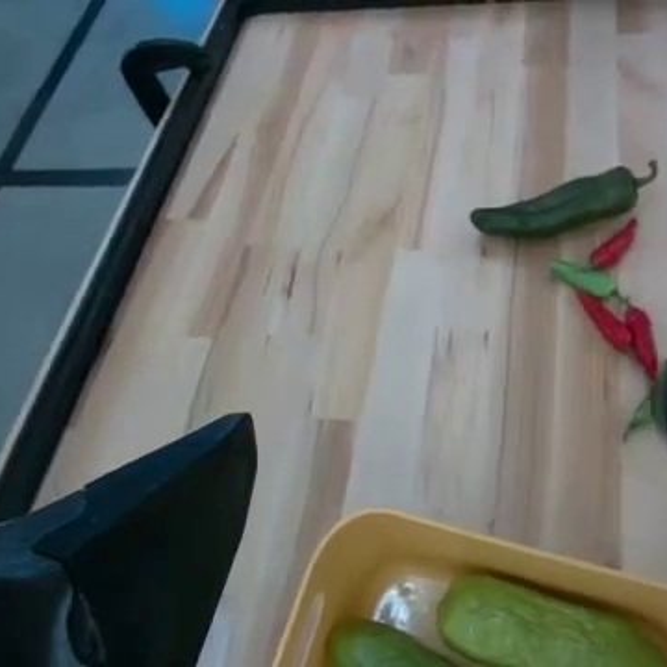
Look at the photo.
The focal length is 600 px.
### Which side edge of the image is the chillies close to, right or left?
right

### To centre the larger dark green pepper at (558,204) in the photo, should the larger dark green pepper at (558,204) be slid right or left, as seen from the camera?
left

### If rows were numbered upward starting from the bottom edge, which of the larger dark green pepper at (558,204) or the chillies would be in a higher-numbered row?
the larger dark green pepper

